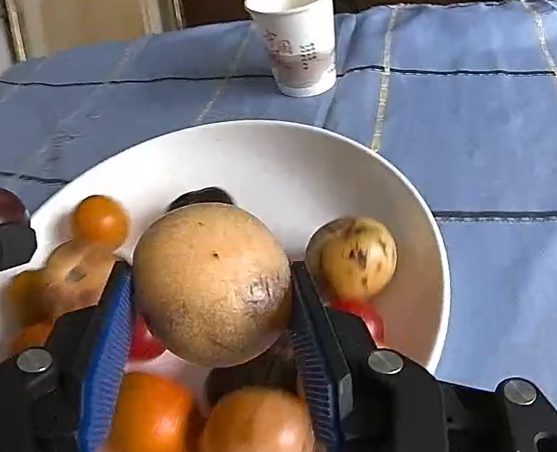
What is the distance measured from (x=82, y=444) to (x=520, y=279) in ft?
0.74

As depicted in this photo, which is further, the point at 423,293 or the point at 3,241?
the point at 423,293

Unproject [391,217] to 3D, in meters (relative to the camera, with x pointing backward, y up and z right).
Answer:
(-0.242, 0.003, 0.060)

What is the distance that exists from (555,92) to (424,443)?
35.4cm

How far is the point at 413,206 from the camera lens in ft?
0.76

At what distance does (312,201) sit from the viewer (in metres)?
0.28

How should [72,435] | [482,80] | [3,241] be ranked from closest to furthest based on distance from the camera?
[72,435]
[3,241]
[482,80]

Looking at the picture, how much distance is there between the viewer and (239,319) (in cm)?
11.4

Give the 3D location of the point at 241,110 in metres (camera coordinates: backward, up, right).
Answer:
(-0.389, 0.099, -0.031)

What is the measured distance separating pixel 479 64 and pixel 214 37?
11.41 inches

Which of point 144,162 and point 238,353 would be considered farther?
point 144,162

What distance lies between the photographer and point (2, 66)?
1.34m

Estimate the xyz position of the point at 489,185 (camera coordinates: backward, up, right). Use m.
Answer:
(-0.274, 0.022, 0.136)

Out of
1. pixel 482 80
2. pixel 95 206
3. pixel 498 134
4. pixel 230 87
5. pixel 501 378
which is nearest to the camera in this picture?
pixel 501 378

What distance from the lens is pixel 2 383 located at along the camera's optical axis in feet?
0.22

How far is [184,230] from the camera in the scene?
0.12 meters

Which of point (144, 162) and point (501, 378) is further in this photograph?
point (144, 162)

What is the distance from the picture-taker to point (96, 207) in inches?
10.42

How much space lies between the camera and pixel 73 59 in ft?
1.81

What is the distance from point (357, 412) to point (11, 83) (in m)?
0.64

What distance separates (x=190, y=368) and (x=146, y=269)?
4.84 inches

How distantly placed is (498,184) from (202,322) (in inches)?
9.13

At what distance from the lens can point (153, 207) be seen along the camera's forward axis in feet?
0.99
